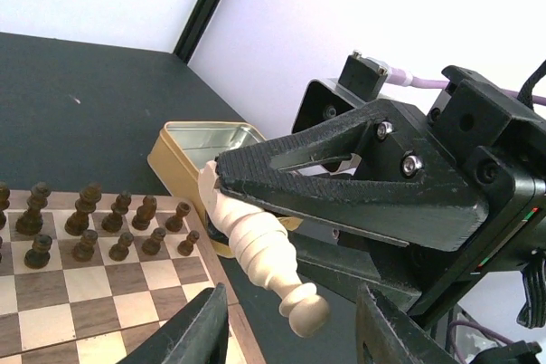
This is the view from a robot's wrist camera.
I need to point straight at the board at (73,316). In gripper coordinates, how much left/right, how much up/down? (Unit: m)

The gripper should go 0.160 metres left and 0.125 metres down.

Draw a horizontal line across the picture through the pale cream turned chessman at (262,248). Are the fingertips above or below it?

The fingertips appear below the pale cream turned chessman at (262,248) in the picture.

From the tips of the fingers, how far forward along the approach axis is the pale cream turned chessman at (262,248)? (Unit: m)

0.011 metres ahead.

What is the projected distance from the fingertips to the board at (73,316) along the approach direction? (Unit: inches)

4.5 inches from the fingertips.

